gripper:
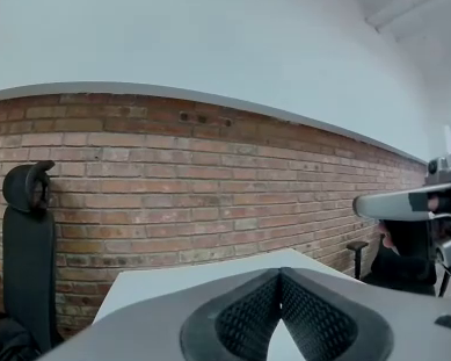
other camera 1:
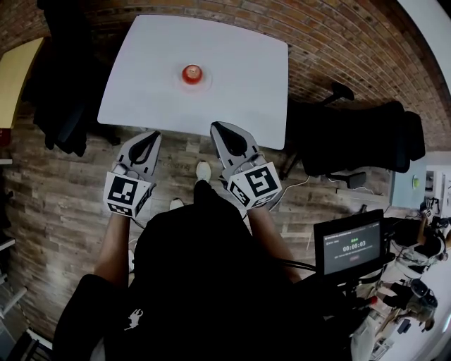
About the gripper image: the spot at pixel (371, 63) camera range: 97.3 cm
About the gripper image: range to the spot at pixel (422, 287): 55.6 cm
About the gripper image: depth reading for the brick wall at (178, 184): 69.5 cm
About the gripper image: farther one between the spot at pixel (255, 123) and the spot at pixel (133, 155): the spot at pixel (255, 123)
